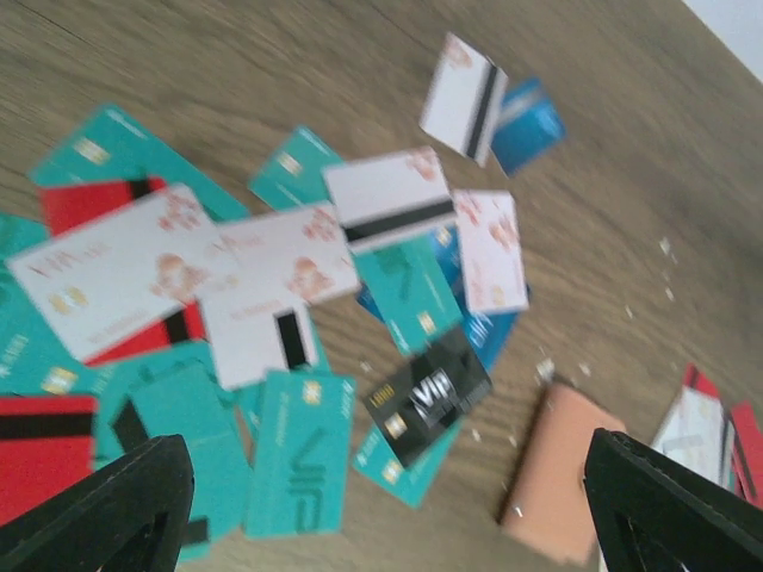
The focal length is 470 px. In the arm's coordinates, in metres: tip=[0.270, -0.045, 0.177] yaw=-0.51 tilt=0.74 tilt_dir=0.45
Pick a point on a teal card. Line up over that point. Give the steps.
Teal card: pixel (305, 426)
Where the gripper would land: (240, 399)
Gap right in the picture ≈ 0.035 m
Gap up in the picture ≈ -0.016 m
Picture right, in the arm's axes = (cos(yaw), sin(yaw)) = (cos(-0.51), sin(-0.51)) = (0.873, -0.488)
Picture up, in the arm's axes = (-sin(yaw), cos(yaw)) = (0.488, 0.873)
Move = gap right × picture right + gap up × picture up = 0.035 × (0.873, -0.488) + (-0.016) × (0.488, 0.873) = (0.023, -0.031) m
New position = tip + move = (0.270, -0.045) + (0.023, -0.031) = (0.293, -0.076) m
Distance to move = √(0.023² + (-0.031)²) = 0.039 m
Lined up already (within 0.02 m)? 0.039 ≥ 0.02, so no
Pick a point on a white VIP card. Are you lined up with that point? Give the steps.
White VIP card: pixel (489, 231)
Where the gripper would land: (240, 399)
Gap right in the picture ≈ 0.169 m
Gap up in the picture ≈ 0.109 m
Picture right, in the arm's axes = (cos(yaw), sin(yaw)) = (cos(-0.51), sin(-0.51)) = (0.873, -0.488)
Picture up, in the arm's axes = (-sin(yaw), cos(yaw)) = (0.488, 0.873)
Move = gap right × picture right + gap up × picture up = 0.169 × (0.873, -0.488) + 0.109 × (0.488, 0.873) = (0.201, 0.013) m
New position = tip + move = (0.270, -0.045) + (0.201, 0.013) = (0.471, -0.032) m
Distance to move = √(0.201² + 0.013²) = 0.201 m
Lined up (within 0.02 m)? 0.201 ≥ 0.02, so no
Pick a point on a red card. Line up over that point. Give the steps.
Red card: pixel (69, 207)
Where the gripper would land: (240, 399)
Gap right in the picture ≈ -0.082 m
Gap up in the picture ≈ 0.092 m
Picture right, in the arm's axes = (cos(yaw), sin(yaw)) = (cos(-0.51), sin(-0.51)) = (0.873, -0.488)
Picture up, in the arm's axes = (-sin(yaw), cos(yaw)) = (0.488, 0.873)
Move = gap right × picture right + gap up × picture up = -0.082 × (0.873, -0.488) + 0.092 × (0.488, 0.873) = (-0.027, 0.120) m
New position = tip + move = (0.270, -0.045) + (-0.027, 0.120) = (0.243, 0.075) m
Distance to move = √((-0.027)² + 0.120²) = 0.123 m
Lined up already (within 0.02 m)? 0.123 ≥ 0.02, so no
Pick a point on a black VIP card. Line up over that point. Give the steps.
Black VIP card: pixel (444, 381)
Where the gripper would land: (240, 399)
Gap right in the picture ≈ 0.128 m
Gap up in the picture ≈ 0.005 m
Picture right, in the arm's axes = (cos(yaw), sin(yaw)) = (cos(-0.51), sin(-0.51)) = (0.873, -0.488)
Picture up, in the arm's axes = (-sin(yaw), cos(yaw)) = (0.488, 0.873)
Move = gap right × picture right + gap up × picture up = 0.128 × (0.873, -0.488) + 0.005 × (0.488, 0.873) = (0.114, -0.058) m
New position = tip + move = (0.270, -0.045) + (0.114, -0.058) = (0.384, -0.103) m
Distance to move = √(0.114² + (-0.058)²) = 0.128 m
Lined up already (within 0.02 m)? 0.128 ≥ 0.02, so no
